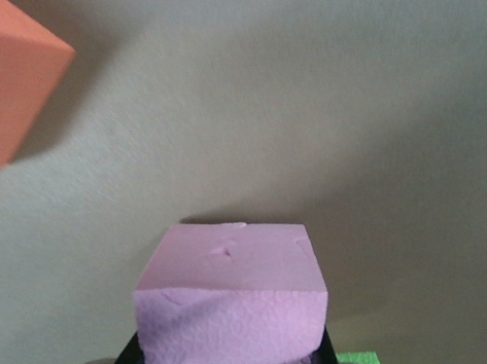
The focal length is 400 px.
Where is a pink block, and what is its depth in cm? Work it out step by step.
Pixel: (231, 297)
Endpoints: (138, 331), (322, 331)
Span in pixels = 322 - 138 = 184 px
True span ~ 6.0 cm
Depth = focal length * true span / span in pixels = 400 * 6.0 / 184 = 13.0 cm
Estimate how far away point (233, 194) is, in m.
0.18
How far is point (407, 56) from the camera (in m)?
0.17
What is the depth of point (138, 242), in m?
0.19
